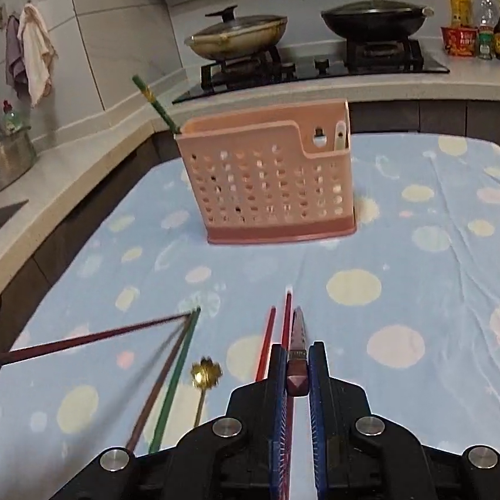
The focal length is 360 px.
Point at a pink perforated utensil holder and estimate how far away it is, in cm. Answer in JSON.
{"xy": [268, 175], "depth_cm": 37.3}
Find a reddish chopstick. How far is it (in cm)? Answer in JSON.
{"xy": [288, 307], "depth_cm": 34.6}
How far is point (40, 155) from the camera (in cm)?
87.4
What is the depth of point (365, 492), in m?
0.07
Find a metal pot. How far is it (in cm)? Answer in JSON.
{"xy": [236, 37], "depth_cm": 85.7}
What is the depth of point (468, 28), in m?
0.93
